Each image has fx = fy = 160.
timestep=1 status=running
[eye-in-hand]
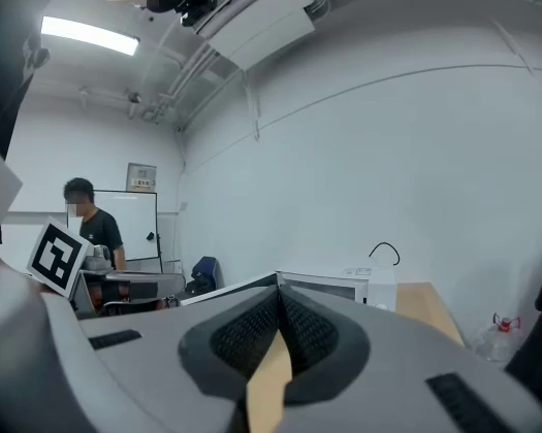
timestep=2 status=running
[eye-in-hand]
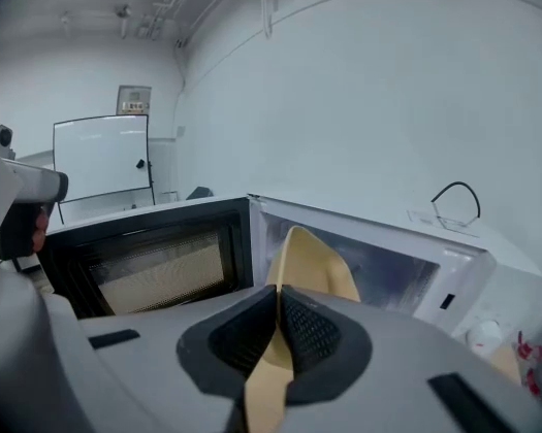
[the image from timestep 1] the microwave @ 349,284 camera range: 0.4 m.
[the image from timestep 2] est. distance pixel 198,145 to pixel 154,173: 0.9 m.
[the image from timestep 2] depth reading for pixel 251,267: 0.3 m.
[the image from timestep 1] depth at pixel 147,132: 1.8 m.
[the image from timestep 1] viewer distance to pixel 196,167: 2.0 m.
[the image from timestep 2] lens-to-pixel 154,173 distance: 1.8 m.
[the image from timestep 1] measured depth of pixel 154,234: 1.7 m.
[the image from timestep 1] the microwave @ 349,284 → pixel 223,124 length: 2.0 m.
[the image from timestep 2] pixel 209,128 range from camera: 1.3 m.
